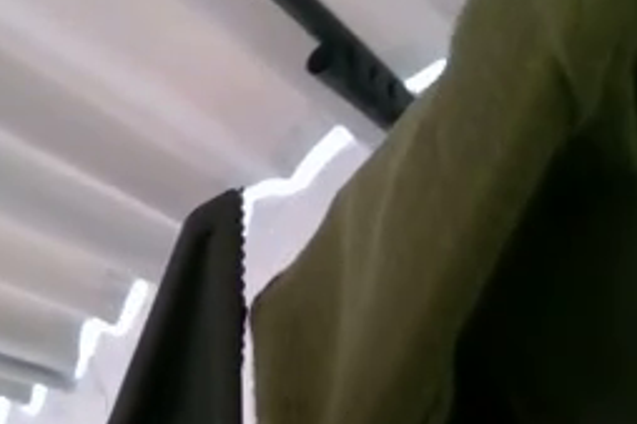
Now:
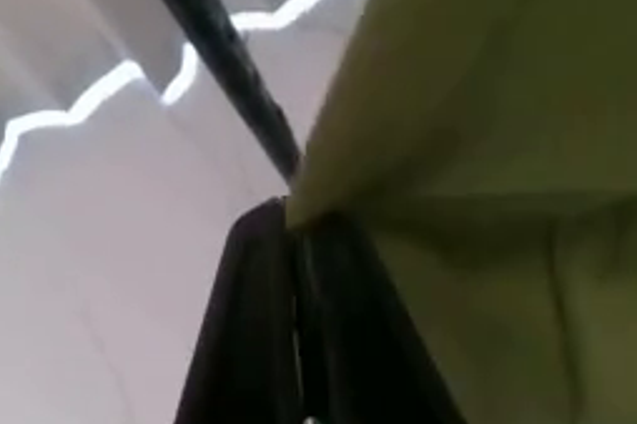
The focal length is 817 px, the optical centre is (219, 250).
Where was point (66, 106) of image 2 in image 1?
[287, 174]
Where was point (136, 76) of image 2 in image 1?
[347, 139]
